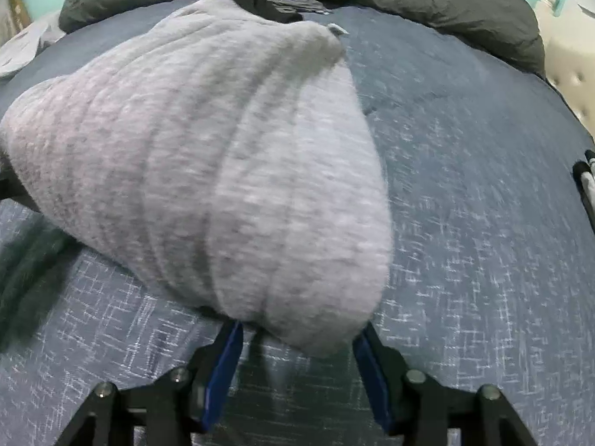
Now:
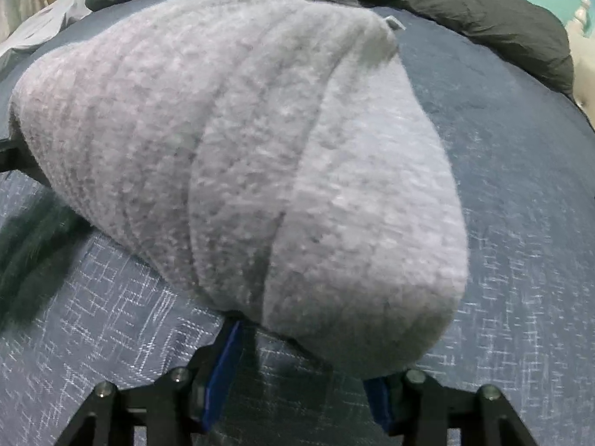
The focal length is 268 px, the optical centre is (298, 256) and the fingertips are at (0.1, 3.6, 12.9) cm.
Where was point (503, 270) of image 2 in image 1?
[468, 252]
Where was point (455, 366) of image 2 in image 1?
[420, 347]
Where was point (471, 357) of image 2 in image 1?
[437, 338]
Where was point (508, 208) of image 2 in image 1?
[472, 192]
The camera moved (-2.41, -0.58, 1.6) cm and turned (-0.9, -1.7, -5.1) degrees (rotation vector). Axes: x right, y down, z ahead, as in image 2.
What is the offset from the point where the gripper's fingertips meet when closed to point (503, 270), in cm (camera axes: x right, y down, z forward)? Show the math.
In image 1: (468, 252)
Lens distortion: too large to triangulate
Estimated depth ≈ 18.8 cm
Right of the camera ≈ 18.5 cm
Down from the camera ≈ 1.3 cm
From the fingertips = (right, down, depth) - fingertips = (18.5, 1.3, 18.8) - (0.1, 3.6, 12.9) = (18.4, -2.3, 5.9) cm
Between the fingers? no
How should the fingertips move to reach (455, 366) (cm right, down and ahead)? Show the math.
In image 1: (420, 347)
Lens distortion: too large to triangulate
Estimated depth ≈ 15.2 cm
Right of the camera ≈ 11.0 cm
Down from the camera ≈ 7.7 cm
From the fingertips = (right, down, depth) - fingertips = (11.0, 7.7, 15.2) - (0.1, 3.6, 12.9) = (10.9, 4.1, 2.3) cm
Between the fingers? no
